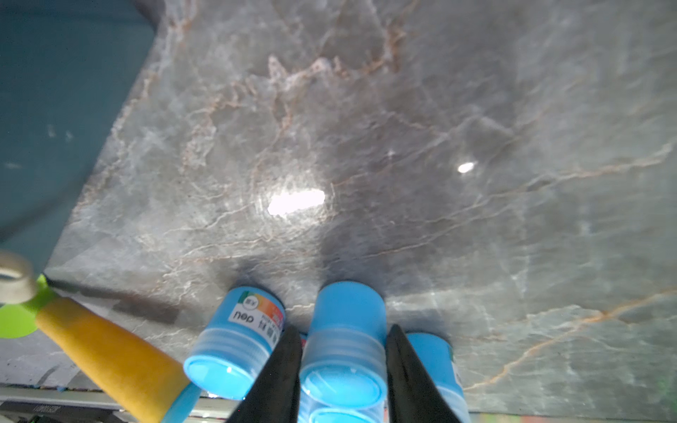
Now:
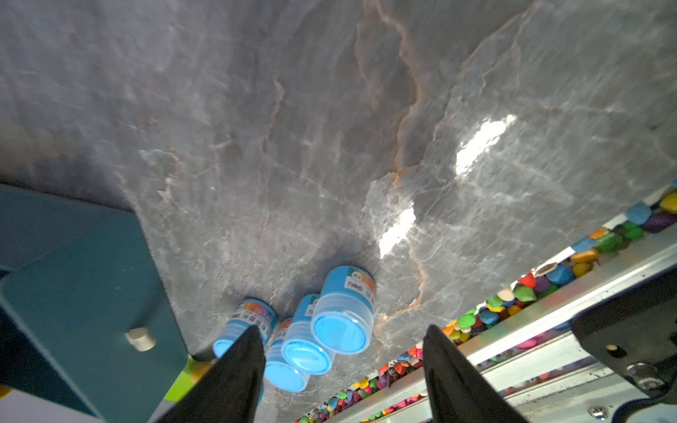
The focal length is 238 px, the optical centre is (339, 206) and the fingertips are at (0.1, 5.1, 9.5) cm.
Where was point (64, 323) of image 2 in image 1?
out of view
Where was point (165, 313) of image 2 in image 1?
[54, 220]
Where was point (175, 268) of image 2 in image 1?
[153, 176]
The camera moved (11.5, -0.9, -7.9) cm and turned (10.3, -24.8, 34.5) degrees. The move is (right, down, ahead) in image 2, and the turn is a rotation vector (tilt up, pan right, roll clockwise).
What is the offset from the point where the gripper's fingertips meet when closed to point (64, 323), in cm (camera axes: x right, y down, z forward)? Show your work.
Match in image 1: out of view, so can't triangulate
Estimated depth ~ 13.7 cm
Right of the camera ~ -15.9 cm
Down from the camera ~ 6.3 cm
From the fingertips = (right, down, depth) - fingertips = (-15.9, 6.3, 13.7) - (0.1, 5.1, 9.5) = (-16.0, 1.2, 4.2) cm
Between the fingers? no
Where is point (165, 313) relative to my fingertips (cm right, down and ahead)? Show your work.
Match in image 1: (54, 220)
Lens distortion: small
Without the rotation = (54, 220) rotated by (-10.3, 24.8, -34.5) degrees = (263, 351)
Disparity in x = 263 - 165 = 98 px
Pixels from centre = 263 - 339 = -76 px
Depth = (focal length * move right - pixels from centre * move ahead) / disparity = (238 * 11.5 - (-76) * (-7.9)) / 98 = (2737 - 600.4) / 98 = 2136.6 / 98 = 21.8 cm
Right of the camera ~ -16.0 cm
Down from the camera ~ 9.2 cm
From the fingertips = (right, down, depth) - fingertips = (-16.0, 9.2, 21.8) - (0.1, 5.1, 9.5) = (-16.1, 4.1, 12.3) cm
Between the fingers? no
